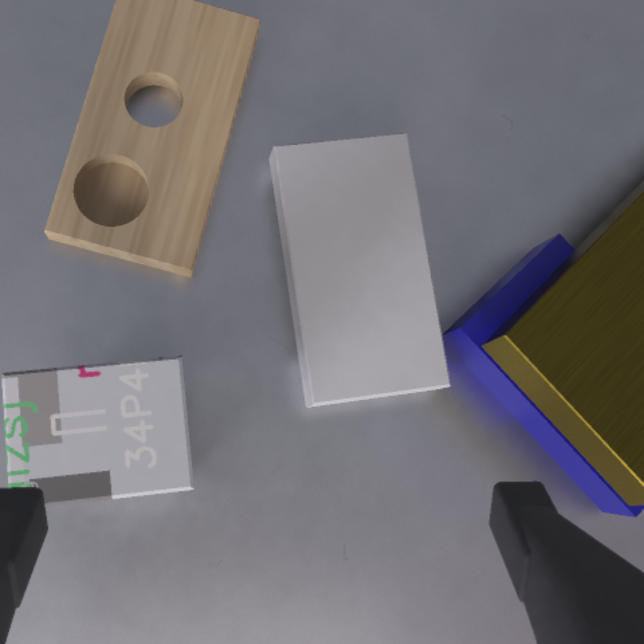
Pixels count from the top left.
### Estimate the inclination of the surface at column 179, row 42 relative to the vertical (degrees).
~90°

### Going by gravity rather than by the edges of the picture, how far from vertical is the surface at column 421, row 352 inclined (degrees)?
~90°

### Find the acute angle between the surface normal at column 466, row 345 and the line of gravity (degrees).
~89°

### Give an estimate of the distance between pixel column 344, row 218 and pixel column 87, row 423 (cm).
~15.0 centimetres

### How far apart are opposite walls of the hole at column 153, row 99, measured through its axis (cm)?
~2.2 centimetres

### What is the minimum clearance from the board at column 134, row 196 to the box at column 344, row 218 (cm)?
~1.7 centimetres

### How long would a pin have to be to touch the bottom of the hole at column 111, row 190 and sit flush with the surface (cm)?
~0.9 centimetres

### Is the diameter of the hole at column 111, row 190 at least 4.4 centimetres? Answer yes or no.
no

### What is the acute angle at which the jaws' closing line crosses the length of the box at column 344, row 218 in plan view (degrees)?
~83°

